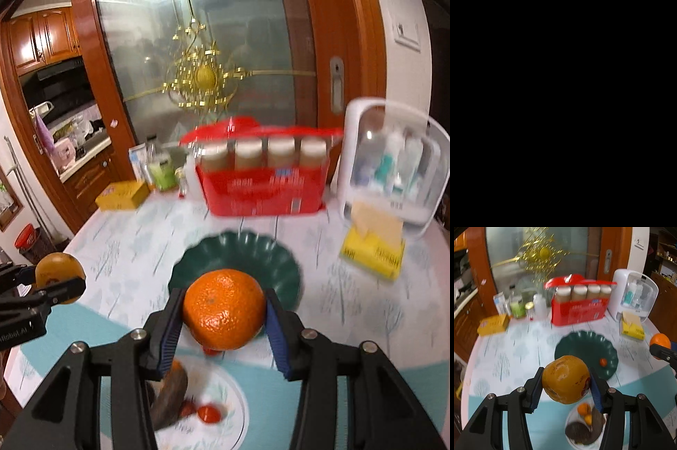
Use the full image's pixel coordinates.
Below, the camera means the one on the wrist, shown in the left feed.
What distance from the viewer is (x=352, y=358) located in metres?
0.060

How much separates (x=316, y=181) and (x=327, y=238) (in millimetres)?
129

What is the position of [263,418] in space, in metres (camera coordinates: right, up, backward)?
(0.057, -0.277, -0.205)

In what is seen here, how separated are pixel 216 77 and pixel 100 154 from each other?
1.351m

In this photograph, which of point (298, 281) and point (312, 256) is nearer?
point (298, 281)

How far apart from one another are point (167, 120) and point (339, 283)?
666 mm

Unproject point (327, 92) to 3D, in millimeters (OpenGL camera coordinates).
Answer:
(264, 347, -423)

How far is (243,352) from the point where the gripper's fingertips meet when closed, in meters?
0.230

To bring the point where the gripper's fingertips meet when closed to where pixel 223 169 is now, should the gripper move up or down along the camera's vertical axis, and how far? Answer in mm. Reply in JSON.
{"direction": "up", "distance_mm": 158}

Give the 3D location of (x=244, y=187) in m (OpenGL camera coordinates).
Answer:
(0.041, 0.080, -0.445)

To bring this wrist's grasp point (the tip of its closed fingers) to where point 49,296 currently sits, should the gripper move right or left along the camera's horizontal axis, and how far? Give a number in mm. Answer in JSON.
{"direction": "left", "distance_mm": 134}

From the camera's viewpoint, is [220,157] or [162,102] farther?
[162,102]

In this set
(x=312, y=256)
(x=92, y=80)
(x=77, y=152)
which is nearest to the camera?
(x=312, y=256)

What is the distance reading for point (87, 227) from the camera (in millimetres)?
613

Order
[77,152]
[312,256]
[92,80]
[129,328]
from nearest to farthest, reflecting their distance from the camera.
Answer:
[129,328] → [312,256] → [92,80] → [77,152]

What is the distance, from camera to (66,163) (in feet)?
3.768

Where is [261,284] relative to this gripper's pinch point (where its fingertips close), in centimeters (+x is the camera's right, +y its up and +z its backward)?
(6.8, -6.4, -24.7)

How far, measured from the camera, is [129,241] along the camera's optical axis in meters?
0.524

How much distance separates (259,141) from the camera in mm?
395

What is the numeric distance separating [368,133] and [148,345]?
456 millimetres

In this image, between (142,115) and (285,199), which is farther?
(142,115)

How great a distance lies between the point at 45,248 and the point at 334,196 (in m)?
1.679

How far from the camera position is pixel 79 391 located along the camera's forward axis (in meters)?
0.040

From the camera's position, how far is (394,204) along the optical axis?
333mm

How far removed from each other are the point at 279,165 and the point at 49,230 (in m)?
1.689

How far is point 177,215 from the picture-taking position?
572 millimetres

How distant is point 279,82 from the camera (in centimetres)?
47.0
